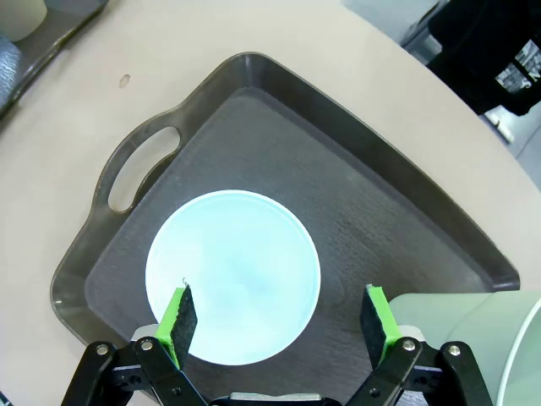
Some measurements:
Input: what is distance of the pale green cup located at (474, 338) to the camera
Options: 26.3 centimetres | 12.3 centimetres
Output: 12.3 centimetres
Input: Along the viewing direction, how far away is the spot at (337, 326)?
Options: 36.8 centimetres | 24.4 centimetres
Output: 24.4 centimetres
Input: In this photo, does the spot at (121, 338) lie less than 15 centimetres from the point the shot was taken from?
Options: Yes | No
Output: No
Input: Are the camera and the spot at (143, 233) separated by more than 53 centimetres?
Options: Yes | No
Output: No
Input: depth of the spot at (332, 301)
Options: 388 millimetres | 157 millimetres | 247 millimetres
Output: 247 millimetres
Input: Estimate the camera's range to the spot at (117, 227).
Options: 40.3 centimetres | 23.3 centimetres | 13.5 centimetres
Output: 23.3 centimetres
